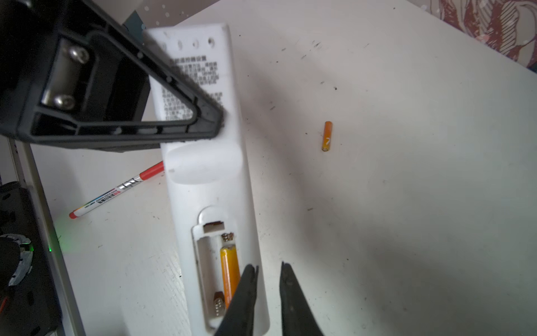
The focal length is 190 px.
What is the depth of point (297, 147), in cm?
27.7
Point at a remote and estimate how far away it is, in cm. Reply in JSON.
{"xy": [209, 174], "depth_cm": 10.8}
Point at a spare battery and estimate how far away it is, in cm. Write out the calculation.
Position in the image: (326, 136)
Edges: (325, 151), (329, 121)
Span in pixels = sqrt((329 - 325)^2 + (151 - 121)^2) = 30 px
Real span: about 4.6 cm
Depth = focal length * real span / span in pixels = 190 * 4.6 / 30 = 29.1 cm
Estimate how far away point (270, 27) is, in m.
0.37
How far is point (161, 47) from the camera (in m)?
0.10
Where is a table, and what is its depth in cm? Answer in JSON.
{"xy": [407, 189], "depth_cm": 24.8}
